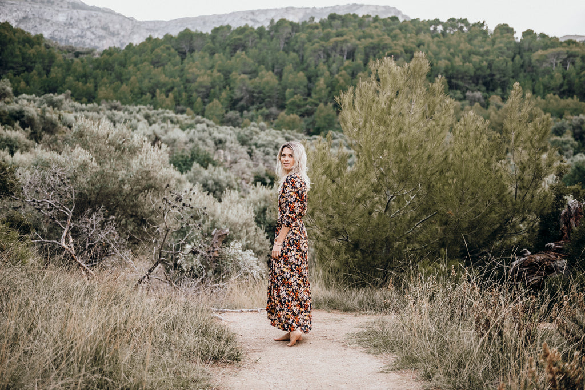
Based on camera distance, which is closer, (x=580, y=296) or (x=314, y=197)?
(x=580, y=296)

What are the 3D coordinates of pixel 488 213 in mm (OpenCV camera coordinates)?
(3226, 311, 6691)

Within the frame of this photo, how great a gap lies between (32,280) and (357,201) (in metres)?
4.46

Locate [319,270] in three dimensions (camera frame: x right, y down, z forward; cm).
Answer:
(49, 139, 743)

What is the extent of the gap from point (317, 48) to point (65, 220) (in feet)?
204

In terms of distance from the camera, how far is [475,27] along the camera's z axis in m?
67.8

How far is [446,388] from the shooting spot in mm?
2859

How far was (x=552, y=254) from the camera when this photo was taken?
5.56 metres

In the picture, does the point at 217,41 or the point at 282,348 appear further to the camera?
the point at 217,41

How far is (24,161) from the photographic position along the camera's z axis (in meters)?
9.73

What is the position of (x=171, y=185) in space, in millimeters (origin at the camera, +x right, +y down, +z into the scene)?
(-3036, -243, 10148)

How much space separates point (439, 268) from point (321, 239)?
75.9 inches

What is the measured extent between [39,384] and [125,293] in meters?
1.64

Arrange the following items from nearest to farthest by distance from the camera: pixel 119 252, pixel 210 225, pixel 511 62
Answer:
pixel 119 252
pixel 210 225
pixel 511 62

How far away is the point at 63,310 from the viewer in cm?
334

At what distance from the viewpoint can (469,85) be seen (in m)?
48.2

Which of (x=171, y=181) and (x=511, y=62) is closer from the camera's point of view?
(x=171, y=181)

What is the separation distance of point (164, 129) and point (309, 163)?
59.9 feet

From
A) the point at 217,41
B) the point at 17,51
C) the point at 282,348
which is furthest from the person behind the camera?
the point at 217,41

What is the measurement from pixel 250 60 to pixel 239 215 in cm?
5731

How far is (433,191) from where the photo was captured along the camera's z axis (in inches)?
262

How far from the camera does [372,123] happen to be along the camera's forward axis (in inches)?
257

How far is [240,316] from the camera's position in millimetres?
6004
